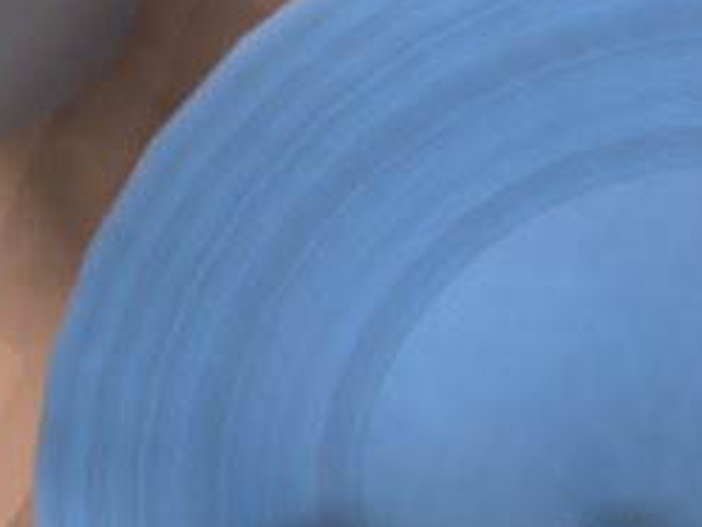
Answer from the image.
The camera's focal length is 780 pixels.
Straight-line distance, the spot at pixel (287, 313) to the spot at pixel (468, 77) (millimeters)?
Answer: 40 mm
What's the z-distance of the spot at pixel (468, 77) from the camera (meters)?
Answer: 0.091 m
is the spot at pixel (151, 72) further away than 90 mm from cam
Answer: yep
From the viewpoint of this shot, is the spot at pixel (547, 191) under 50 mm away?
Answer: nope
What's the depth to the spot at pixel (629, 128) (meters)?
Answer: 0.096 m
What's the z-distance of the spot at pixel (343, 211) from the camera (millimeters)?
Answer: 101 mm
